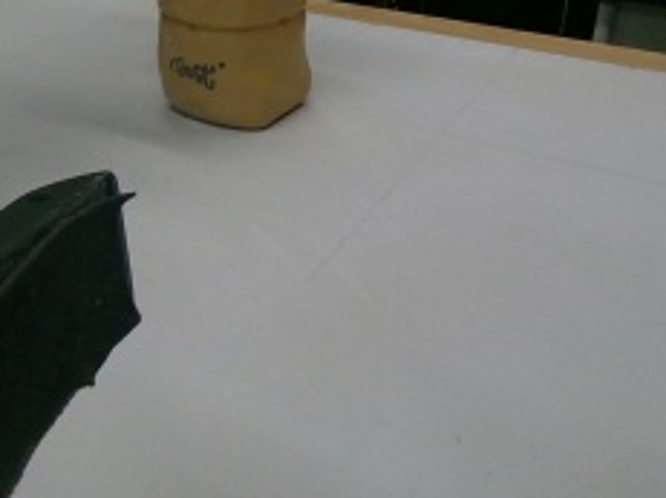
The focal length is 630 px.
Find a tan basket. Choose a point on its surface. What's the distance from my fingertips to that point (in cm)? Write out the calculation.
Where the fingertips would meet: at (431, 212), depth ~ 11.2 cm
Tan basket: at (232, 50), depth ~ 31.6 cm
Forward = object depth - fingertip depth = 31.6 - 11.2 = 20.4 cm
Right of the fingertips ~ -8.4 cm
Down from the fingertips ~ -7.0 cm
Distance = sqrt(forward**2 + right**2 + down**2) = sqrt(20.4**2 + (-8.4)**2 + (-7.0)**2) = 23.1 cm
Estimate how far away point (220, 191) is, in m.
0.290
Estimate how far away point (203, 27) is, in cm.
31.1
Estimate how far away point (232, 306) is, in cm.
22.6
